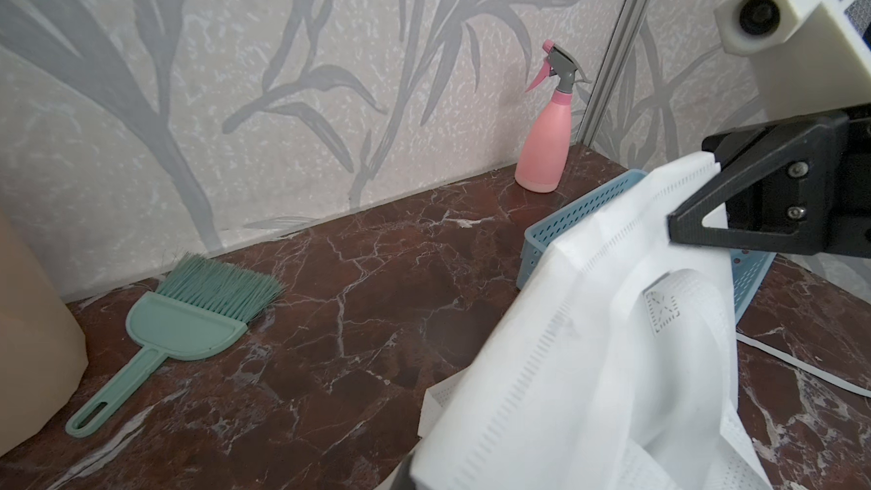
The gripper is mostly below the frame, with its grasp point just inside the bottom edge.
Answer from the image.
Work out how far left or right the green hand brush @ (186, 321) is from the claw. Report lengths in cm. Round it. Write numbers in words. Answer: twenty-seven centimetres left
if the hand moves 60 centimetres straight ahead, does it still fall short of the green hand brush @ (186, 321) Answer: nope
